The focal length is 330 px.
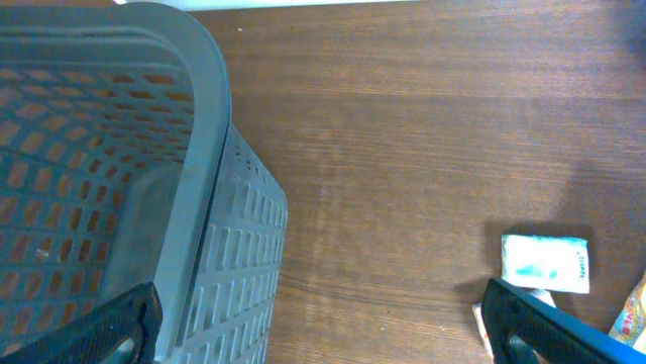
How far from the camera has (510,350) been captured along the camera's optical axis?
8.2cm

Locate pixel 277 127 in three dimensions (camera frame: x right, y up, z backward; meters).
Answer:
(-0.067, 0.078, -0.465)

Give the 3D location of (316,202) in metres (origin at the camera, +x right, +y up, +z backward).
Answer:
(-0.011, -0.026, -0.429)

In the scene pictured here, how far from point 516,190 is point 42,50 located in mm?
452

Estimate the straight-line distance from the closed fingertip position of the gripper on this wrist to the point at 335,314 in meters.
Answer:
0.322

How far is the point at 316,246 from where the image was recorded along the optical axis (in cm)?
41.5

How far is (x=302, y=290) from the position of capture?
40.6 centimetres

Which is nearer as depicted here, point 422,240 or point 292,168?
point 422,240

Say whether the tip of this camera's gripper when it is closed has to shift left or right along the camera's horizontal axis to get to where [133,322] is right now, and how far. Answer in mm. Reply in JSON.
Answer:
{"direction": "left", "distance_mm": 47}

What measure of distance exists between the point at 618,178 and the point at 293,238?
0.383 meters

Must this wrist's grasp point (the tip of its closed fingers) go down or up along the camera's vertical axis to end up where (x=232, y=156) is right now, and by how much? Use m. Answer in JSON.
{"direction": "up", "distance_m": 0.051}

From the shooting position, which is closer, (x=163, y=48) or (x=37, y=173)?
(x=163, y=48)

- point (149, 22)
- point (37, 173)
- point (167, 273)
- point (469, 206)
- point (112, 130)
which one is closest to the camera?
point (167, 273)

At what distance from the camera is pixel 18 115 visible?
273 millimetres

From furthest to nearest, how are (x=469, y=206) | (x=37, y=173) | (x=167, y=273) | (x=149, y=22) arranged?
(x=469, y=206)
(x=37, y=173)
(x=149, y=22)
(x=167, y=273)

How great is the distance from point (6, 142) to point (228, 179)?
22.9 centimetres

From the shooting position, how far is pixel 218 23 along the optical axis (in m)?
0.532

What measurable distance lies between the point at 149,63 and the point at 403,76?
33.1cm

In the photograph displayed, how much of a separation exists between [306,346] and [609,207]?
1.241 feet

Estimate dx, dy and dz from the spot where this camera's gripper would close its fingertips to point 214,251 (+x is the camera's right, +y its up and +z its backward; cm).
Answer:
(-6.3, -0.6, -9.6)

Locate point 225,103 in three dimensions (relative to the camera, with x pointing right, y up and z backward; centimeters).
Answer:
(-4.8, 3.8, -15.8)

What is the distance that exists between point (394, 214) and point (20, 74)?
0.373 meters

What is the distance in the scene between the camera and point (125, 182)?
43.8cm

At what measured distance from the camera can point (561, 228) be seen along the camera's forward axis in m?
0.365

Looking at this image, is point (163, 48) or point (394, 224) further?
point (394, 224)

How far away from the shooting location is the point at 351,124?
0.444 m

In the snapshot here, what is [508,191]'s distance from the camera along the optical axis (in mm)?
385
